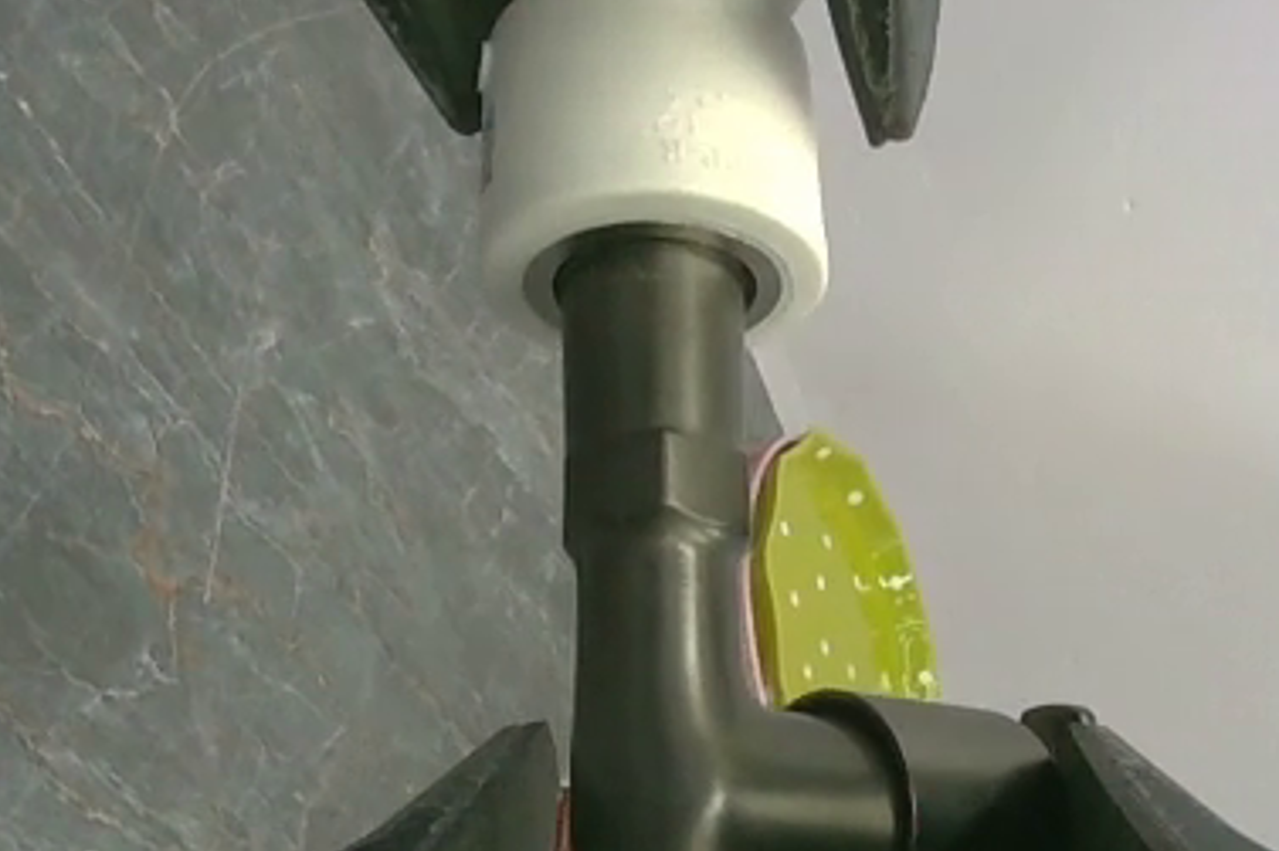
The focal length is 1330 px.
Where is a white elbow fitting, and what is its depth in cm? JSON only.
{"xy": [642, 72], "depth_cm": 12.9}
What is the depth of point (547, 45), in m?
0.13
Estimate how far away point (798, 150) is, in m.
0.14
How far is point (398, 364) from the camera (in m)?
0.40
